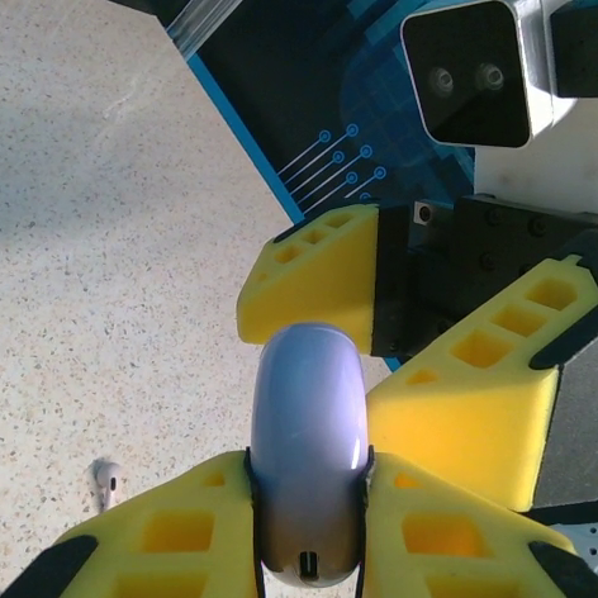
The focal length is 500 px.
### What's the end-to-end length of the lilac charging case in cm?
approximately 4.3 cm

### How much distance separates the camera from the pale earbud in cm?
approximately 30.6 cm

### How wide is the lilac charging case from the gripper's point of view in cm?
approximately 2.1 cm

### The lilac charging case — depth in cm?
approximately 7.7 cm

